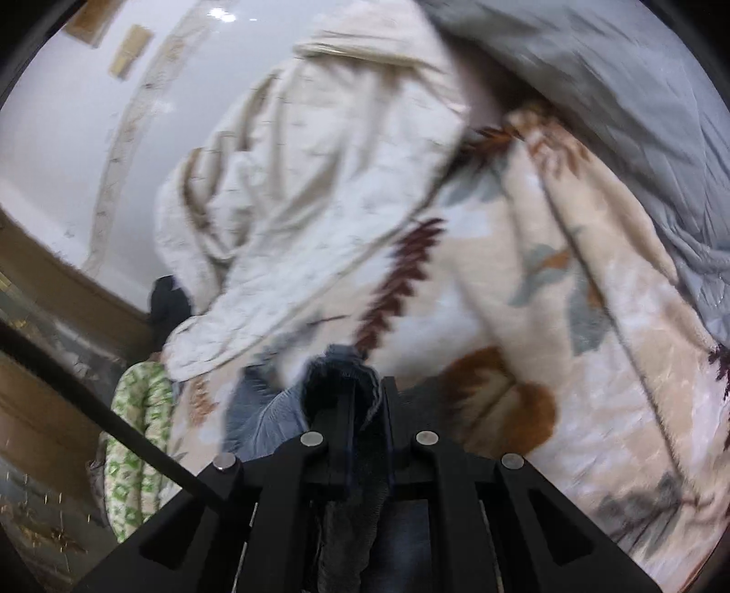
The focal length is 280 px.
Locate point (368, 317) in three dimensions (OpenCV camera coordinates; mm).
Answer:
(5, 5, 286)

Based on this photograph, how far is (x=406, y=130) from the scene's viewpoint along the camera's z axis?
0.286 m

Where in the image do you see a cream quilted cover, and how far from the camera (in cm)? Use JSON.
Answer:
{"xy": [292, 192], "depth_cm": 39.3}

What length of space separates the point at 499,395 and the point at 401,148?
11.59 inches

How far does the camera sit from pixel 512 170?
22.7 centimetres

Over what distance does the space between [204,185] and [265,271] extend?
8.37 inches

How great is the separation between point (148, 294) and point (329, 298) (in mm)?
1295

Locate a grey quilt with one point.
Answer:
(639, 113)

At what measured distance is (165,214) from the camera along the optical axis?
1.330ft

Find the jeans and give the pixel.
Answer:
(264, 419)

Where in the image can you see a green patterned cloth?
[125,477]

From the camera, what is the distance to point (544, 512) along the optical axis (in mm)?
48

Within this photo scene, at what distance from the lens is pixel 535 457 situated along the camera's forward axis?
126 millimetres

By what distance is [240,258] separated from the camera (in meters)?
0.463

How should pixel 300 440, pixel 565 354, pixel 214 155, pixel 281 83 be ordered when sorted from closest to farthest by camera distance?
pixel 300 440
pixel 565 354
pixel 281 83
pixel 214 155

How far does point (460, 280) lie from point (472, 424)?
123 mm

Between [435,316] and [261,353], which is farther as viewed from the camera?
[261,353]

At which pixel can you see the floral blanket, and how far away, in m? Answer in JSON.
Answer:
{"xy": [570, 319], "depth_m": 0.148}

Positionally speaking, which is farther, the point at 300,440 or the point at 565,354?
the point at 565,354

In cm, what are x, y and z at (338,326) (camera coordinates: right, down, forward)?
(-2.8, 1.5, 30.8)

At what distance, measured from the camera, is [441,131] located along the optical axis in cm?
24.7

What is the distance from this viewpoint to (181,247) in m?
0.444
